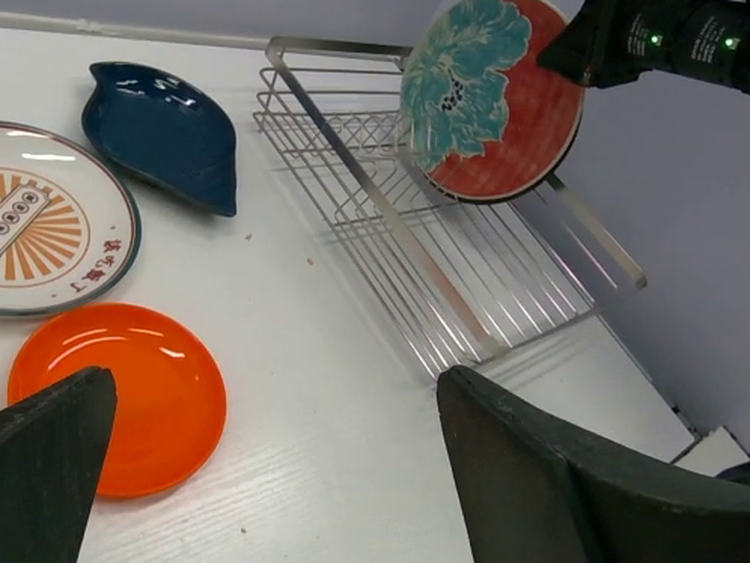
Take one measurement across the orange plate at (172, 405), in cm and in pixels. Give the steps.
Actual size ≈ 14.8 cm
Edge pixels: (53, 319), (199, 467)
Size in the image = √((199 − 53)² + (467 − 319)²) = 208 px
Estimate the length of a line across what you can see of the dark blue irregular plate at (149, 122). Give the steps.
Actual size ≈ 14.9 cm
Edge pixels: (92, 96), (234, 164)
Size in the image = √((234 − 92)² + (164 − 96)²) = 157 px
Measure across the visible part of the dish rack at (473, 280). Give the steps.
Actual size ≈ 43.6 cm
Edge pixels: (312, 39), (545, 335)
Size in the image = √((545 − 312)² + (335 − 39)²) = 377 px
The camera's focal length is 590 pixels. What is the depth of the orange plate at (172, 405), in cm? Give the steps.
Distance from the camera = focal length × actual size / size in the image = 590 × 14.8 / 208 = 42.0 cm
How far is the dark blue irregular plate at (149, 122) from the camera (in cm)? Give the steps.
Distance from the camera = focal length × actual size / size in the image = 590 × 14.9 / 157 = 56.0 cm
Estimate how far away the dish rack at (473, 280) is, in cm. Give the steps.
Distance from the camera = focal length × actual size / size in the image = 590 × 43.6 / 377 = 68.2 cm
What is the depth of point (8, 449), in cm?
9.6
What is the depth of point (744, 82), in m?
0.42
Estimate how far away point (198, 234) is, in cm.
55.2
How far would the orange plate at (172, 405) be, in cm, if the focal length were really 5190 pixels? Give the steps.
Distance from the camera = focal length × actual size / size in the image = 5190 × 14.8 / 208 = 369.3 cm
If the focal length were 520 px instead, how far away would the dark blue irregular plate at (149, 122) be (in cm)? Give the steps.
Distance from the camera = focal length × actual size / size in the image = 520 × 14.9 / 157 = 49.4 cm
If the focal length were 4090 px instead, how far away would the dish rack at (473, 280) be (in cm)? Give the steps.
Distance from the camera = focal length × actual size / size in the image = 4090 × 43.6 / 377 = 473.0 cm
